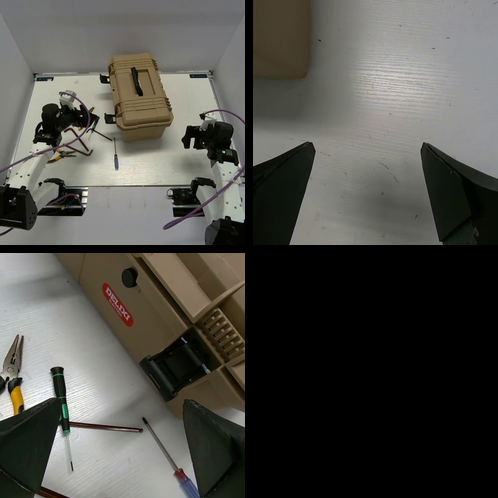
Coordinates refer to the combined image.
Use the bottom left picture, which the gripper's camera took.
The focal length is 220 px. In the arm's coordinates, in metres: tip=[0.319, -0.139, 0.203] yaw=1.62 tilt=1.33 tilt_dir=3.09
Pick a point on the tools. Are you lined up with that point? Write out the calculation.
Tools: at (11, 365)
Spot straight below the gripper: (76, 442)
Error right in the picture: about -0.102 m
Error up in the picture: about 0.098 m
Picture right, in the arm's axes = (cos(yaw), sin(yaw)) = (cos(1.62), sin(1.62)) = (-0.049, 0.999)
Picture up, in the arm's axes = (-sin(yaw), cos(yaw)) = (-0.999, -0.049)
Move = error right * picture right + error up * picture up = -0.102 * (-0.049, 0.999) + 0.098 * (-0.999, -0.049) = (-0.093, -0.107) m
New position = tip + move = (0.319, -0.139) + (-0.093, -0.107) = (0.226, -0.246) m
Length of the move = sqrt((-0.093)^2 + (-0.107)^2) = 0.142 m
Lined up (within 0.02 m)? 0.142 >= 0.02, so no
